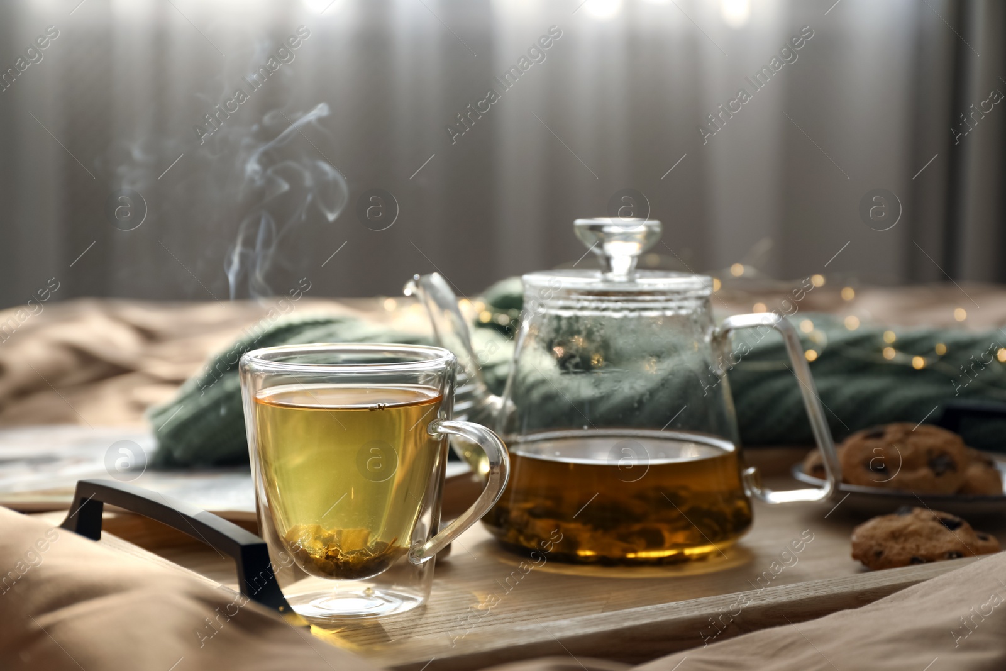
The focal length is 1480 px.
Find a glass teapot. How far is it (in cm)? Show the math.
Pixel: (620, 407)
Edge pixels: (439, 275), (734, 540)
Size in the image = √((734 - 439)² + (540 - 275)²) = 397 px
True size ≈ 17.9 cm
Distance from the camera = focal length · true size / size in the image = 1480 · 17.9 / 397 = 66.7 cm
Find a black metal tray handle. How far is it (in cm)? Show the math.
Pixel: (187, 524)
Edge pixels: (77, 486), (306, 623)
Size in the image = √((306 - 77)² + (623 - 486)²) = 267 px
True size ≈ 10.3 cm
Distance from the camera = focal length · true size / size in the image = 1480 · 10.3 / 267 = 57.1 cm
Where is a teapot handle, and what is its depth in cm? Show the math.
Pixel: (808, 402)
Edge pixels: (768, 312), (812, 499)
Size in the image = √((812 - 768)² + (499 - 312)²) = 192 px
True size ≈ 8.7 cm
Distance from the camera = focal length · true size / size in the image = 1480 · 8.7 / 192 = 67.1 cm
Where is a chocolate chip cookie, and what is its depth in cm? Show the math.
Pixel: (917, 539)
Edge pixels: (852, 541), (994, 536)
Size in the image = √((994 - 852)² + (541 - 536)²) = 142 px
True size ≈ 6.3 cm
Distance from the camera = focal length · true size / size in the image = 1480 · 6.3 / 142 = 65.7 cm
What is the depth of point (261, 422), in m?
0.592
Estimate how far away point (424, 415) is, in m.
0.596
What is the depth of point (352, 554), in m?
0.588
